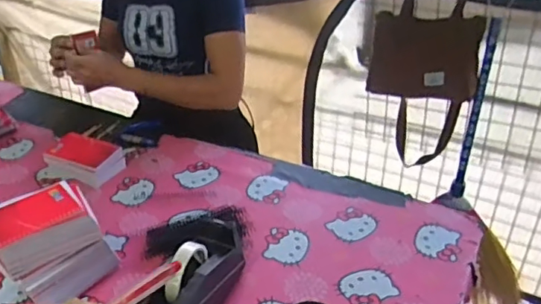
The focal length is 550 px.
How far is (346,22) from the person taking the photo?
1643 millimetres

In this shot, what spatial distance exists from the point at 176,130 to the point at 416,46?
72.8 centimetres

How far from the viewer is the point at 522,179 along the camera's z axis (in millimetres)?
1641

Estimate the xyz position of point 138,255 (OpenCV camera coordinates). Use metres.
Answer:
(-0.221, 0.173, 0.910)

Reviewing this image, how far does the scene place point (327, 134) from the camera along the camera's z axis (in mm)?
1915

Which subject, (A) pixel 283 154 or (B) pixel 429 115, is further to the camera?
(A) pixel 283 154

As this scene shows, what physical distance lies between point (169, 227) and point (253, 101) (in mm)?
1038

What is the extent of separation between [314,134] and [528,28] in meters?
0.782

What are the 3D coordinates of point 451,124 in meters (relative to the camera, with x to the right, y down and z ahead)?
(0.538, -0.083, 1.640)

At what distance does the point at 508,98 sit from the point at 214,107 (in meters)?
0.811

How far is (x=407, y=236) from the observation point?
3.153 ft

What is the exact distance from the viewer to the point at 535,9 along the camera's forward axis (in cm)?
141.4

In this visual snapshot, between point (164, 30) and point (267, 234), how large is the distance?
0.634 metres

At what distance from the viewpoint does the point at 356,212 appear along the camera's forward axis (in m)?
1.013

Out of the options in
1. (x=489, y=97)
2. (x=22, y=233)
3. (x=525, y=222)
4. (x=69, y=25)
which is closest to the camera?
(x=22, y=233)

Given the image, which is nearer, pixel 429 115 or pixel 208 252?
pixel 208 252

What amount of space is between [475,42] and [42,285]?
1196 millimetres

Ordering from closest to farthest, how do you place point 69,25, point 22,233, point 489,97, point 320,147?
point 22,233 → point 489,97 → point 320,147 → point 69,25

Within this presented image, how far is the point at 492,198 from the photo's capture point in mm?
1715

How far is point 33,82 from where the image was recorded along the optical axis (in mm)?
2720

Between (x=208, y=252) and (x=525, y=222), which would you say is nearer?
(x=208, y=252)

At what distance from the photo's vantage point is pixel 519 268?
1.836 meters

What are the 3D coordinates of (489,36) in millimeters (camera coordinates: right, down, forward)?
(570, -300, 1447)
